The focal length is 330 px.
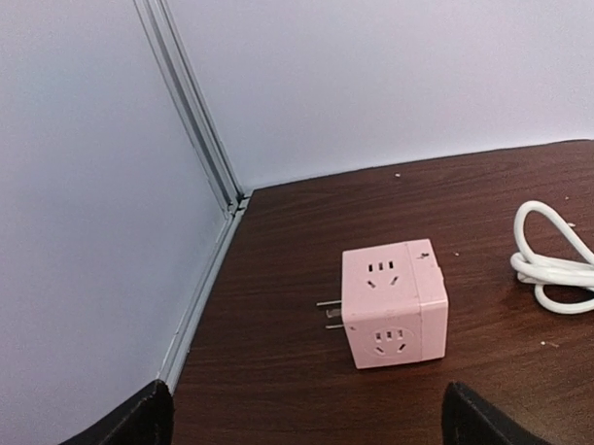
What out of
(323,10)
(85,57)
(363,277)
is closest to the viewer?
(363,277)

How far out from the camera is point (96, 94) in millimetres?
266

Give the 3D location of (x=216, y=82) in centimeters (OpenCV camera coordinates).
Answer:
(-11.3, -19.6, 42.0)

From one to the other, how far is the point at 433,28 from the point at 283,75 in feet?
0.665

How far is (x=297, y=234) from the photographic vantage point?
0.352 m

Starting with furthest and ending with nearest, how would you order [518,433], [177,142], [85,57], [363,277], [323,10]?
[177,142] > [323,10] > [85,57] > [363,277] > [518,433]

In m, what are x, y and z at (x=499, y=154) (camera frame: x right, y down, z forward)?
(0.267, -0.093, 0.371)

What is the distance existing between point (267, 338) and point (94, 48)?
0.329m

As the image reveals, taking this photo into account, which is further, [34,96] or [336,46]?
[336,46]

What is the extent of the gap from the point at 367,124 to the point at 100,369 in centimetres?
41.5

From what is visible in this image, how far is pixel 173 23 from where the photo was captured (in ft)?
1.217

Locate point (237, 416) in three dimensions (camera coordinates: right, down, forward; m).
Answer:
(-0.042, 0.133, 0.196)

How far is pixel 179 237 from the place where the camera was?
37.6cm

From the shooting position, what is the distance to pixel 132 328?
0.884ft

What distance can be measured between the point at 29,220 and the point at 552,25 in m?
0.601

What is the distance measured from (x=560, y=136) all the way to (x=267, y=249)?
0.452 m

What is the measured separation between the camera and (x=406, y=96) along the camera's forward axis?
15.36 inches

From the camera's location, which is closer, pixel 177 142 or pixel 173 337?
pixel 173 337

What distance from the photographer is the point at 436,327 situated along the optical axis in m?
0.168

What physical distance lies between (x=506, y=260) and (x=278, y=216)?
0.257 meters

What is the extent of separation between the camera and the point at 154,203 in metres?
0.342

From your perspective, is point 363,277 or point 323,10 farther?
point 323,10

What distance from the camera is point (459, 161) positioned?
383 millimetres
